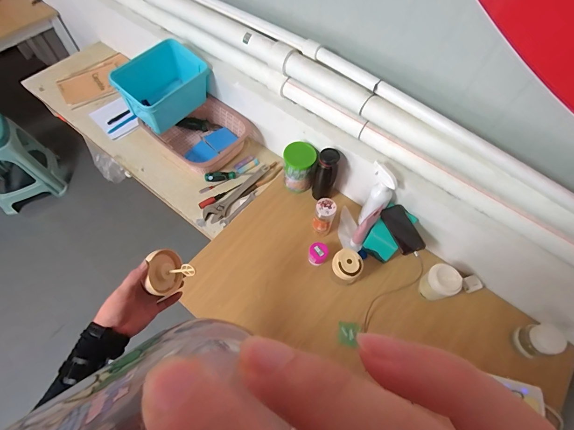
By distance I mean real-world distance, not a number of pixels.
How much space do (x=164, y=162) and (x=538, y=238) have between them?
3.785ft

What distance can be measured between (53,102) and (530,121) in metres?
1.677

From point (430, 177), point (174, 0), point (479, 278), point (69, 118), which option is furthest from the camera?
point (69, 118)

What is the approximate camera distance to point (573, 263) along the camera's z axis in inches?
28.63

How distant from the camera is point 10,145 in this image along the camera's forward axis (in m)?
1.595

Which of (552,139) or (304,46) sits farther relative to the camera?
(304,46)

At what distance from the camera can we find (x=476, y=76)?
0.722 meters

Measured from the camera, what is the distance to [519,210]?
71.3 centimetres

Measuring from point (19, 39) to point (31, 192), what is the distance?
31.04 inches

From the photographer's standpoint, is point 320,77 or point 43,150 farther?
point 43,150

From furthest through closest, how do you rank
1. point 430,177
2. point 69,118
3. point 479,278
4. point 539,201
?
point 69,118, point 479,278, point 430,177, point 539,201

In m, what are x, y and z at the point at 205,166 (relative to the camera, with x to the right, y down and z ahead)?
(-0.277, -0.165, 1.045)

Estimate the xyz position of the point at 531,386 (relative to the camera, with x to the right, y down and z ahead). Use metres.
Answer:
(0.603, 0.423, 0.763)

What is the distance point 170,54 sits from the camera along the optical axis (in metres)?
1.071

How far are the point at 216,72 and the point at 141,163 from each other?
0.430 metres

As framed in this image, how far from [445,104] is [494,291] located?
55.1 cm

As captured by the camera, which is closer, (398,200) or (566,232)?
(566,232)

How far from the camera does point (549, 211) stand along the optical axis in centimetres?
67.2

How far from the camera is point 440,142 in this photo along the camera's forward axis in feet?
2.392

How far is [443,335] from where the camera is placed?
87.8 centimetres

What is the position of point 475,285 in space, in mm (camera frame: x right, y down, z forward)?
(548, 204, 896)

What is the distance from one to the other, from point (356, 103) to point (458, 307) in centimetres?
65.0

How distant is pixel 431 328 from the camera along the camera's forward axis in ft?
2.943
